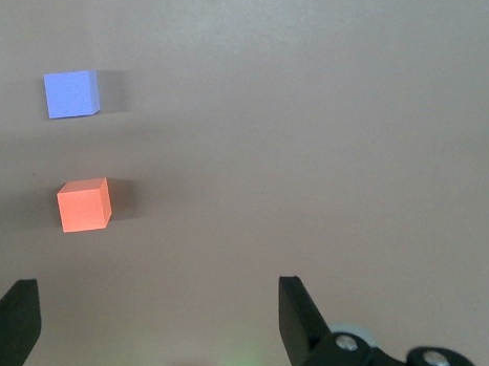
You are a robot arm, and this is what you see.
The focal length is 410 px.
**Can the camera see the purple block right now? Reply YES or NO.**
YES

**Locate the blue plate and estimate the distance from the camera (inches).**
I can't tell, because I don't see any blue plate.

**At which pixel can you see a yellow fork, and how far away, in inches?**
I don't see the yellow fork anywhere in the frame.

